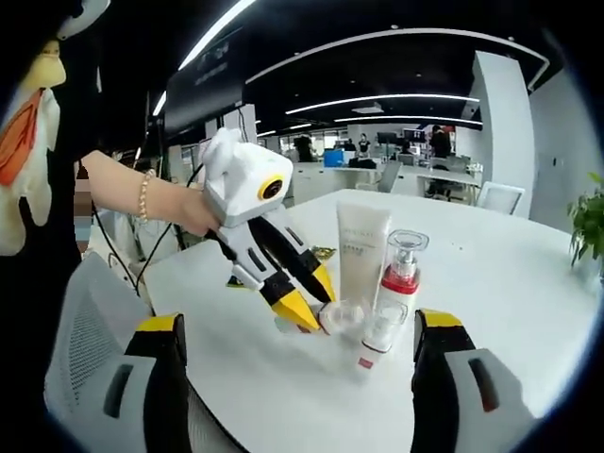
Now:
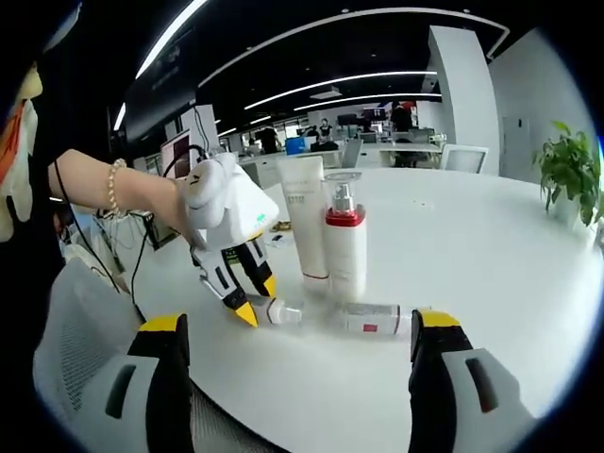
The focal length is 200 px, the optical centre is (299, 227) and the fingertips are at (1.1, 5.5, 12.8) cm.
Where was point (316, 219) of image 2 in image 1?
[372, 276]
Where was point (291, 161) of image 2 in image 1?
[351, 202]
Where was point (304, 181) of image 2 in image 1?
[366, 233]
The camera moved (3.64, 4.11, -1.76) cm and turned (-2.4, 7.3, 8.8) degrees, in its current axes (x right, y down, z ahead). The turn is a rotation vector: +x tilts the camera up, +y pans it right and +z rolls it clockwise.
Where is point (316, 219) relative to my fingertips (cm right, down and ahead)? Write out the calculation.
Same point in image 1: (372, 276)
Lens distortion: small
With the camera's turn undone = (372, 276) rotated by (2.4, -7.3, -8.8) degrees = (349, 256)
Parallax in y = 256 - 219 = 37 px
Pixels from centre = 256 - 227 = 29 px
Depth = (focal length * move down - pixels from centre * move ahead) / parallax = (200 * 4.11 - 29 * (-1.76)) / 37 = (822 - (-51.04)) / 37 = 873.04 / 37 = 23.6 cm
Right of the camera = (x - centre x) * depth / focal length = (316 - 299) * 23.6 / 200 = 2.0 cm
Down from the camera = (y - centre y) * depth / focal length = (219 - 227) * 23.6 / 200 = -0.9 cm
Offset = (right, down, depth) - fingertips = (2.0, -0.9, 23.6) - (1.1, 5.5, 12.8) = (0.9, -6.4, 10.8) cm
Would the fingertips close on that exact spot? no
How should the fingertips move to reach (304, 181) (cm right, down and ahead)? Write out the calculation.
Same point in image 1: (366, 233)
Lens distortion: small
With the camera's turn undone = (366, 233) rotated by (2.4, -7.3, -8.8) degrees = (338, 217)
Parallax in y = 217 - 181 = 36 px
Pixels from centre = 217 - 227 = -10 px
Depth = (focal length * move down - pixels from centre * move ahead) / parallax = (200 * 4.11 - (-10) * (-1.76)) / 36 = (822 - 17.6) / 36 = 804.4 / 36 = 22.3 cm
Right of the camera = (x - centre x) * depth / focal length = (304 - 299) * 22.3 / 200 = 0.6 cm
Down from the camera = (y - centre y) * depth / focal length = (181 - 227) * 22.3 / 200 = -5.1 cm
Offset = (right, down, depth) - fingertips = (0.6, -5.1, 22.3) - (1.1, 5.5, 12.8) = (-0.5, -10.6, 9.5) cm
Would the fingertips close on that exact spot? no
